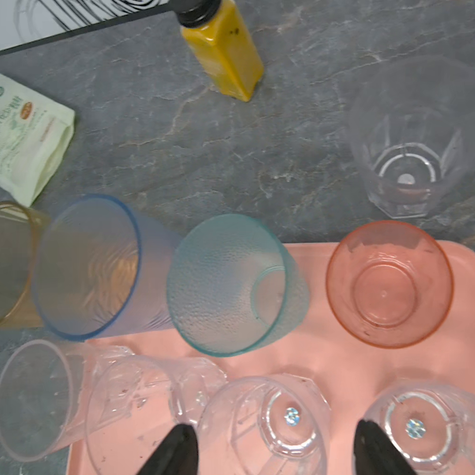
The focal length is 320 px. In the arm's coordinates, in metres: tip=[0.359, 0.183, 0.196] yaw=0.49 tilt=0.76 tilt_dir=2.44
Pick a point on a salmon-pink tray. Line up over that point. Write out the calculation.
Salmon-pink tray: pixel (351, 370)
Where the gripper would land: (345, 371)
Offset right in the picture: about 0.005 m
Offset up in the picture: about 0.001 m
Picture right, in the arm's axes = (cos(yaw), sin(yaw)) = (cos(0.49), sin(0.49)) = (0.882, 0.471)
Picture up, in the arm's axes = (-sin(yaw), cos(yaw)) = (-0.471, 0.882)
Move = offset right * picture right + offset up * picture up = 0.005 * (0.882, 0.471) + 0.001 * (-0.471, 0.882) = (0.004, 0.003) m
Goal = tip + move = (0.359, 0.183) + (0.004, 0.003) = (0.363, 0.186) m
Distance to move = sqrt(0.004^2 + 0.003^2) = 0.005 m
Lined up before the move (within 0.02 m)? 0.005 < 0.02, so yes
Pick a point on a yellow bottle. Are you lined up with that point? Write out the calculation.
Yellow bottle: pixel (213, 29)
Where the gripper would land: (345, 371)
Offset right in the picture: about -0.083 m
Offset up in the picture: about 0.263 m
Picture right, in the arm's axes = (cos(yaw), sin(yaw)) = (cos(0.49), sin(0.49)) = (0.882, 0.471)
Picture up, in the arm's axes = (-sin(yaw), cos(yaw)) = (-0.471, 0.882)
Move = offset right * picture right + offset up * picture up = -0.083 * (0.882, 0.471) + 0.263 * (-0.471, 0.882) = (-0.197, 0.193) m
Goal = tip + move = (0.359, 0.183) + (-0.197, 0.193) = (0.162, 0.376) m
Distance to move = sqrt((-0.197)^2 + 0.193^2) = 0.276 m
Lined up (within 0.02 m)? 0.276 >= 0.02, so no
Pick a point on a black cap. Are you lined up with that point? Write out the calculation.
Black cap: pixel (194, 2)
Where the gripper would land: (345, 371)
Offset right in the picture: about -0.088 m
Offset up in the picture: about 0.269 m
Picture right, in the arm's axes = (cos(yaw), sin(yaw)) = (cos(0.49), sin(0.49)) = (0.882, 0.471)
Picture up, in the arm's axes = (-sin(yaw), cos(yaw)) = (-0.471, 0.882)
Move = offset right * picture right + offset up * picture up = -0.088 * (0.882, 0.471) + 0.269 * (-0.471, 0.882) = (-0.204, 0.196) m
Goal = tip + move = (0.359, 0.183) + (-0.204, 0.196) = (0.155, 0.379) m
Distance to move = sqrt((-0.204)^2 + 0.196^2) = 0.283 m
Lined up (within 0.02 m)? 0.283 >= 0.02, so no
